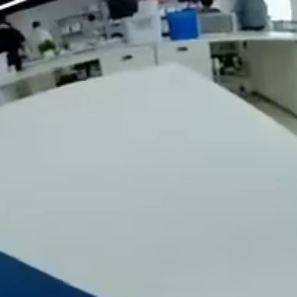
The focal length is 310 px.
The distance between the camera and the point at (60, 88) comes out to 96.2 cm.
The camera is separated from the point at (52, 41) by 514.4 cm.
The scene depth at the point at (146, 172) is 30.9 cm.
